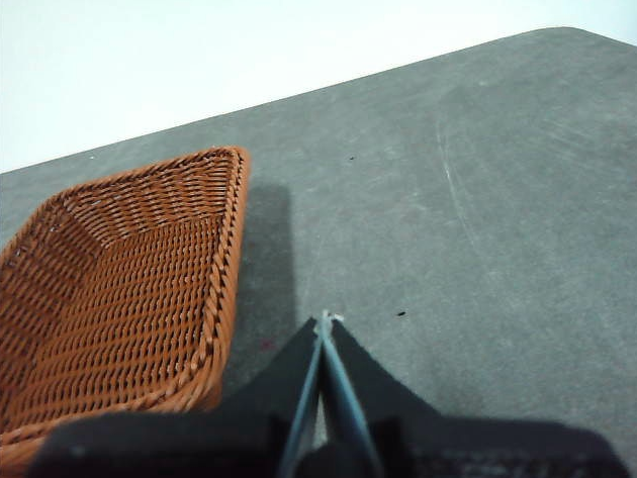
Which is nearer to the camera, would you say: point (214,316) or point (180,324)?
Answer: Point (214,316).
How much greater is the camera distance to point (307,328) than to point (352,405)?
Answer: 3.3 cm.
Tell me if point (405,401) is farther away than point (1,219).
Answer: Nope.
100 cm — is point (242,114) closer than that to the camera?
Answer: Yep.
